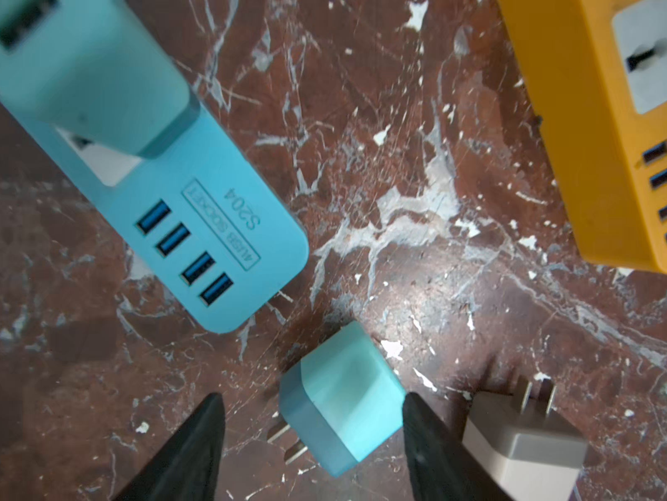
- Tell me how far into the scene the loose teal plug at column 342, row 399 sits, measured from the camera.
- 117 mm
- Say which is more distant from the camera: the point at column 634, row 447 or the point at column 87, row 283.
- The point at column 634, row 447
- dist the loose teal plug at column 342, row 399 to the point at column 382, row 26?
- 150 mm
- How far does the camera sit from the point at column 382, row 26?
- 124 mm
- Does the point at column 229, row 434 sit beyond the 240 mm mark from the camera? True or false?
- False
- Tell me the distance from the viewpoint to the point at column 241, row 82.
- 118 mm
